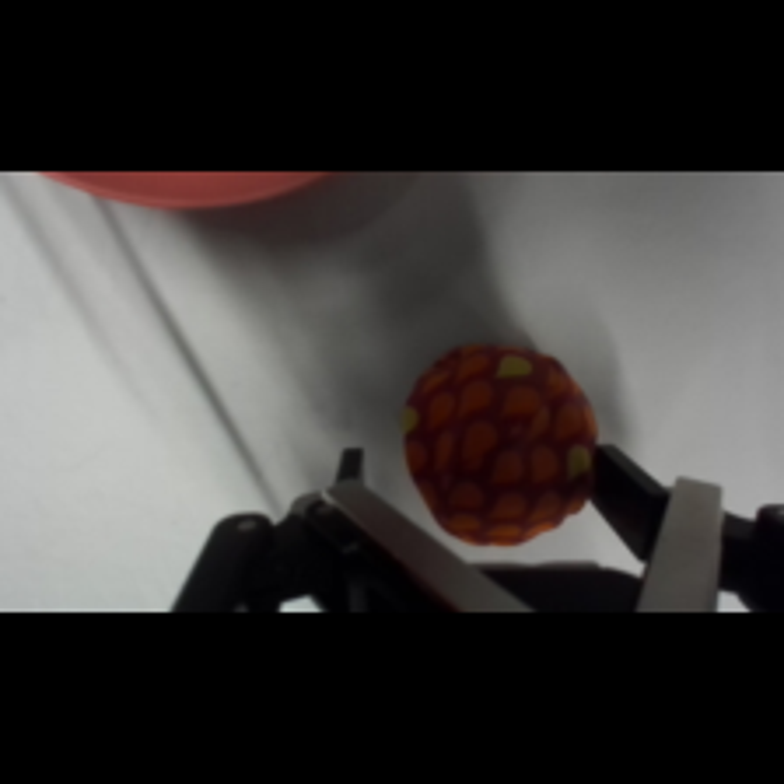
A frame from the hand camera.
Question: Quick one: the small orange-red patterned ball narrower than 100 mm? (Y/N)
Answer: Y

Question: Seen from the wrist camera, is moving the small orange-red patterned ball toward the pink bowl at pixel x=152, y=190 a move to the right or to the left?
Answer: Left

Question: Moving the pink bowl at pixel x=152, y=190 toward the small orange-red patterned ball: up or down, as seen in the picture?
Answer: Down

